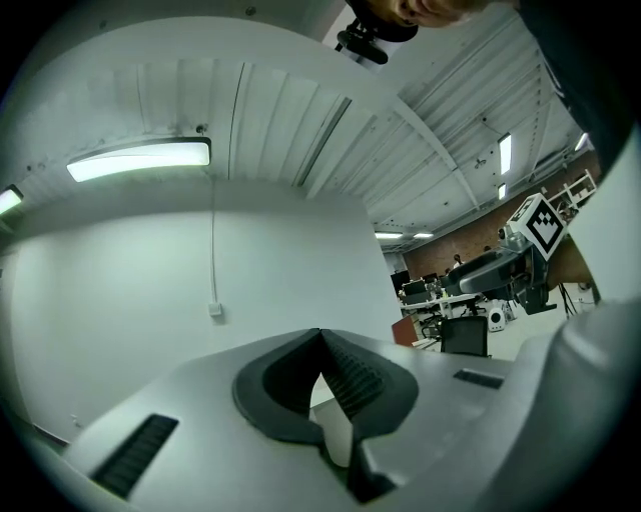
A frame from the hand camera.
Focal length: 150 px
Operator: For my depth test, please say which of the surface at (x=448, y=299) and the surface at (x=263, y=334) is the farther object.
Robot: surface at (x=448, y=299)
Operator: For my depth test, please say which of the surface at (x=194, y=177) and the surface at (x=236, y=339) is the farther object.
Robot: surface at (x=194, y=177)
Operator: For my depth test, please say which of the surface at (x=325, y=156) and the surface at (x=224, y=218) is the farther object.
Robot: surface at (x=325, y=156)
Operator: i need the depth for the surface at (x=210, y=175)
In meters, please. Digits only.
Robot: 1.28
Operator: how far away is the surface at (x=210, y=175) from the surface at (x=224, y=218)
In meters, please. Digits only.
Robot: 0.56
